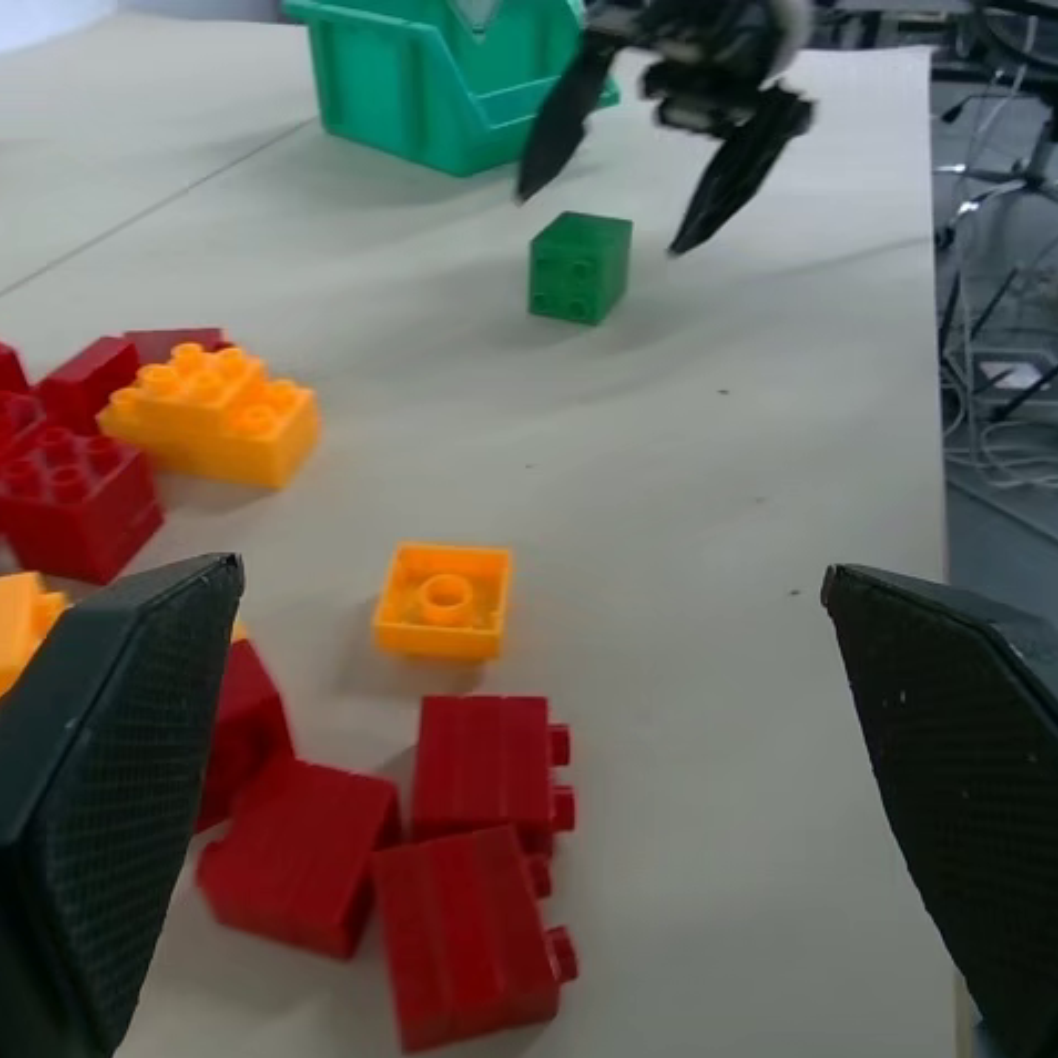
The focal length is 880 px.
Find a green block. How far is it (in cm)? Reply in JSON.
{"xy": [584, 249], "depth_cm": 34.5}
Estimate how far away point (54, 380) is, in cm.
27.7
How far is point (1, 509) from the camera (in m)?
0.237
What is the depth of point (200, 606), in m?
0.087
